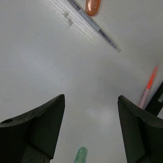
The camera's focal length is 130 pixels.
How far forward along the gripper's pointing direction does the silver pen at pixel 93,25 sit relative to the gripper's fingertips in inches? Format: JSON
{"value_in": 6.2}
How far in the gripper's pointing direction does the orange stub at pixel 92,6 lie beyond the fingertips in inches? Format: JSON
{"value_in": 6.6}
